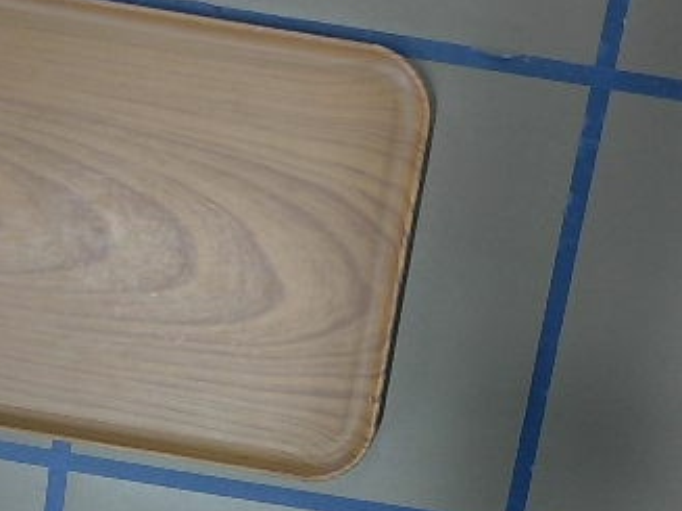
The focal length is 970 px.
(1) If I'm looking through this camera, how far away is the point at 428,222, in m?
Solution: Around 0.49 m
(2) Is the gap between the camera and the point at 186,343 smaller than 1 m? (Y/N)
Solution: Y
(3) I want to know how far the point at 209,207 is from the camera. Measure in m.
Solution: Around 0.49 m
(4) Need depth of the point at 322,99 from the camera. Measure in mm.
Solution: Around 482 mm
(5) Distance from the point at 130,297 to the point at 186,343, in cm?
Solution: Around 4 cm
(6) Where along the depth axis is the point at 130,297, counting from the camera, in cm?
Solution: Around 50 cm
